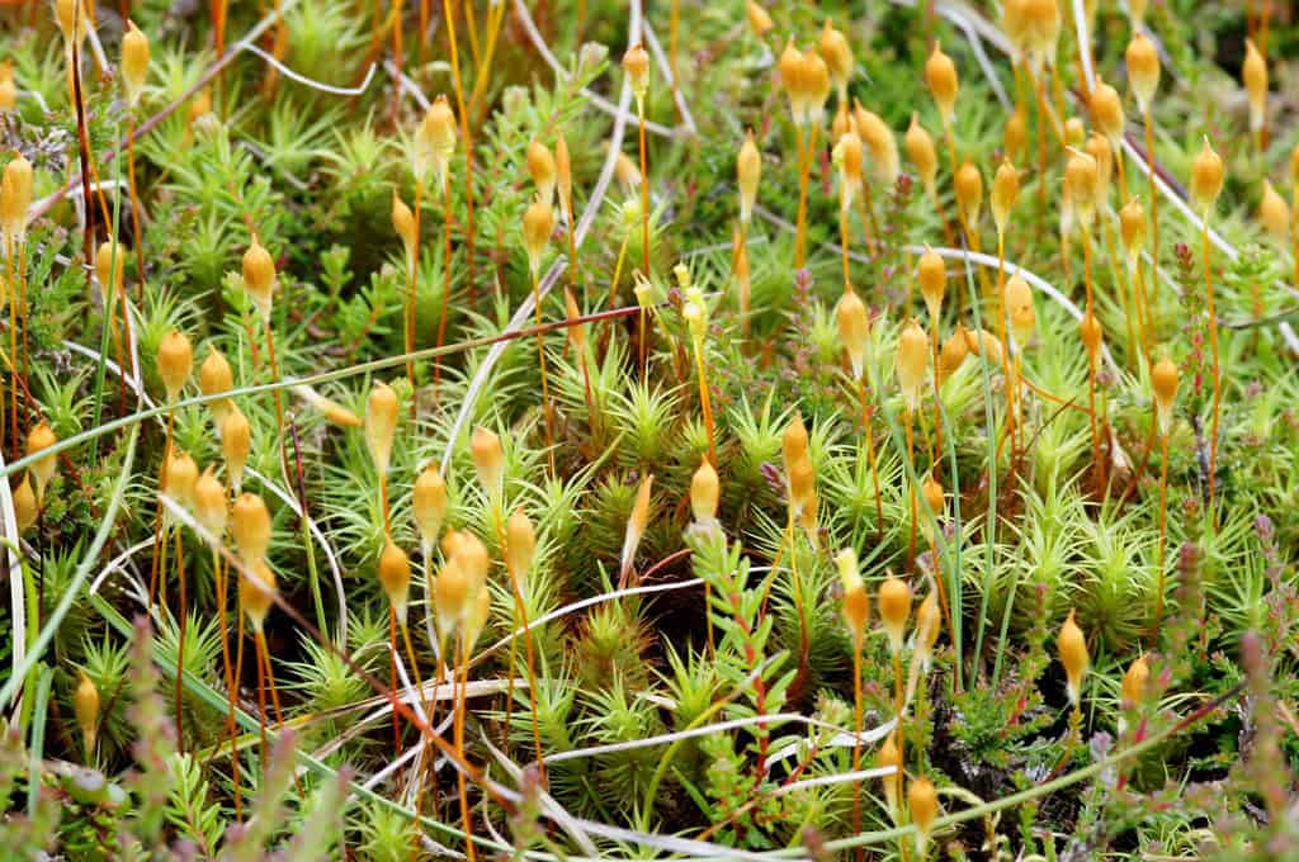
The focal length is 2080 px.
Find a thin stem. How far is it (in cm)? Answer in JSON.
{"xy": [1214, 364], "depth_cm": 19.9}
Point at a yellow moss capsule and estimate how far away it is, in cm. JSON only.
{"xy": [1073, 657], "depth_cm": 17.3}
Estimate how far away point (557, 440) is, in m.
0.209
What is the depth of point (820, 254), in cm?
23.4
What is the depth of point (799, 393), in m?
0.209
